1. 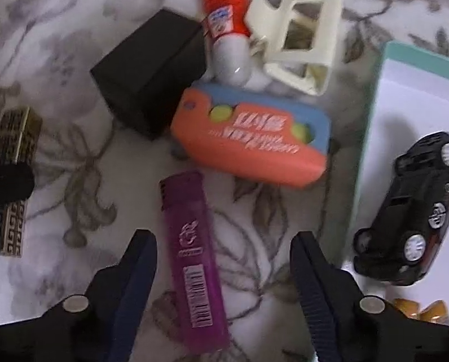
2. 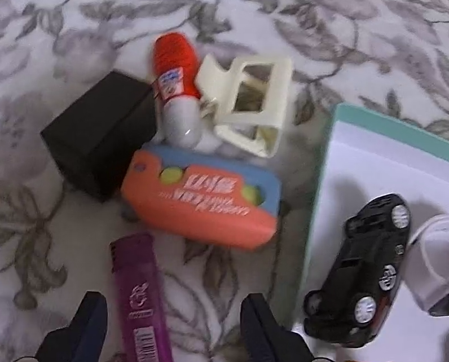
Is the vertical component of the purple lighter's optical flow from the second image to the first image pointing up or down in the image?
Up
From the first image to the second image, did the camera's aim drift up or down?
Up
